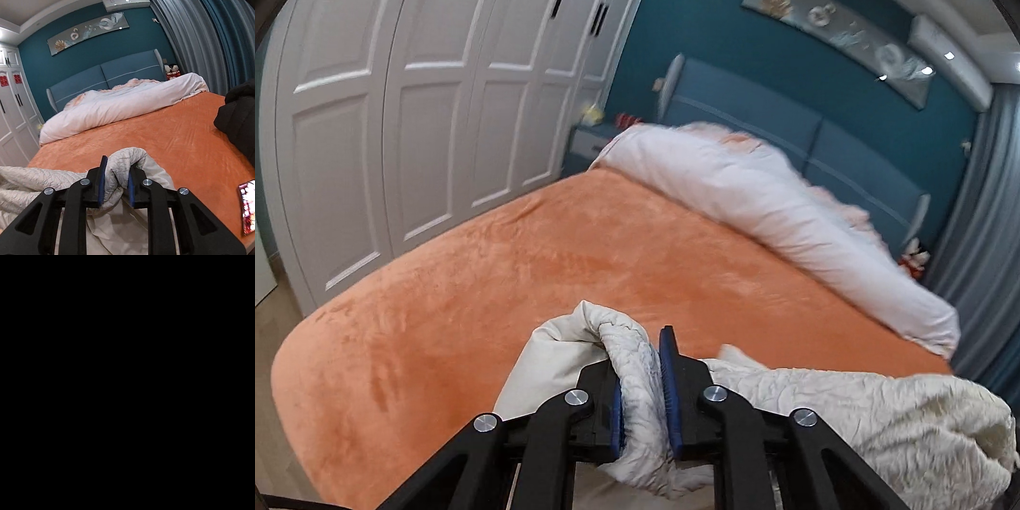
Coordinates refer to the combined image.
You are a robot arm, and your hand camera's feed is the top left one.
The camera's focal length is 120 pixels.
### Order the blue headboard at column 105, row 78 and the white duvet at column 120, row 106 by distance to the camera: which is closest?
The white duvet

### What depth would a depth sensor at the camera report for the spot at column 90, row 201? (in centimetres)
6.2 cm

### Which is nearer in depth, the spot at column 190, row 167 or the spot at column 204, row 115?
The spot at column 190, row 167

### Now determine: the spot at column 169, row 145 or the spot at column 219, row 104, which is farther from the camera?
The spot at column 219, row 104

### Say the depth of the spot at column 200, row 86. (in centimetres)
99.8 cm

### How far is the blue headboard at column 105, row 78 located from the white duvet at column 120, row 106? (in centimetres)
104.9 cm

### How far does the camera sit from the spot at column 166, row 70? (in centimetres)
183.2 cm

